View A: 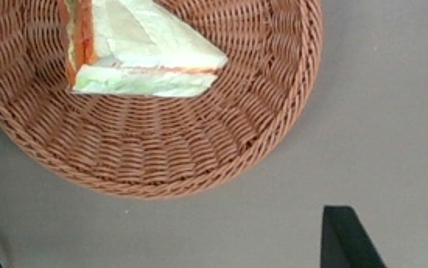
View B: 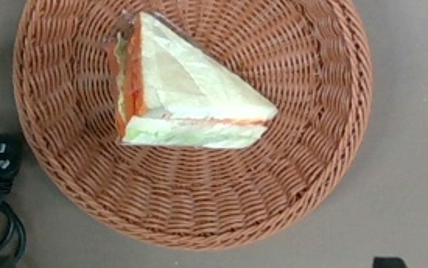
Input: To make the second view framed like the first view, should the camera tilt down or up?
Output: Down
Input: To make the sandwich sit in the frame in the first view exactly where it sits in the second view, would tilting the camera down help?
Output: No
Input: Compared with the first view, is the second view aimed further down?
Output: No
